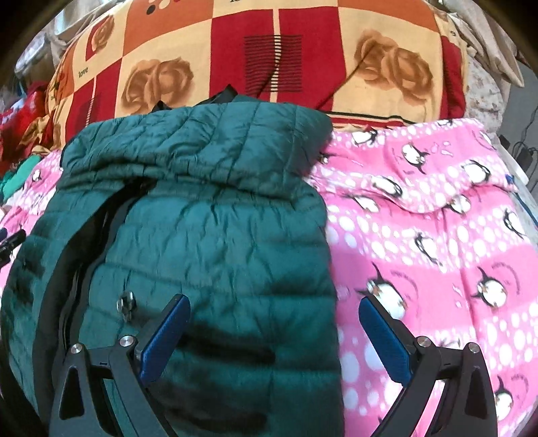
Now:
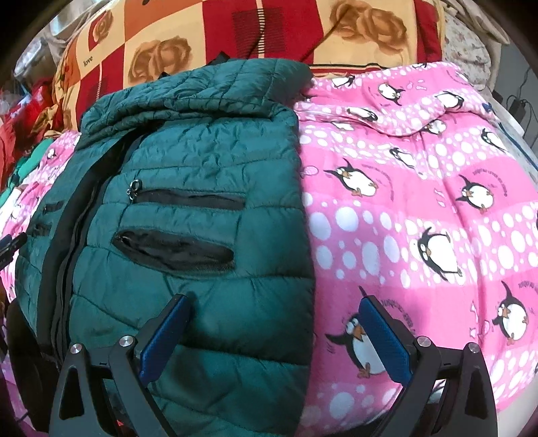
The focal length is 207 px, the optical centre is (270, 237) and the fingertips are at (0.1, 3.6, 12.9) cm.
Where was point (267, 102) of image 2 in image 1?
[289, 179]
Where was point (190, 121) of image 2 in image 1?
[189, 189]
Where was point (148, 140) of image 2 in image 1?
[136, 212]
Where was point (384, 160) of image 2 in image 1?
[410, 257]
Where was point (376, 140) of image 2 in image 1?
[400, 223]
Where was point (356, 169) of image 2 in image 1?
[386, 280]
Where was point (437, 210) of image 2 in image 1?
[453, 313]
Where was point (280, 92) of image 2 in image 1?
[302, 160]
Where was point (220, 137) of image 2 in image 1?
[231, 236]
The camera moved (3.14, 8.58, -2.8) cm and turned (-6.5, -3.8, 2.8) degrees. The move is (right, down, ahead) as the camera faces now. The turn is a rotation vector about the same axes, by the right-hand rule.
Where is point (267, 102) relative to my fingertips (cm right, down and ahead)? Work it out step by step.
In image 1: (289, 179)
Lens distortion: too large to triangulate
Depth ≈ 21.4 cm
Right of the camera ≈ -0.3 cm
Down from the camera ≈ -16.5 cm
From the fingertips = (right, down, depth) − fingertips = (-0.3, -16.5, 21.4) − (0.1, 3.6, 12.9) = (-0.4, -20.1, 8.5) cm
Would the fingertips close on that exact spot? no
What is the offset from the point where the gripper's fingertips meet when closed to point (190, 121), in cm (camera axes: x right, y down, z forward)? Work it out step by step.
In image 1: (189, 189)
Lens distortion: too large to triangulate
Depth ≈ 23.0 cm
Right of the camera ≈ -10.6 cm
Down from the camera ≈ -15.4 cm
From the fingertips = (right, down, depth) − fingertips = (-10.6, -15.4, 23.0) − (0.1, 3.6, 12.9) = (-10.7, -19.0, 10.1) cm
Would the fingertips close on that exact spot? no
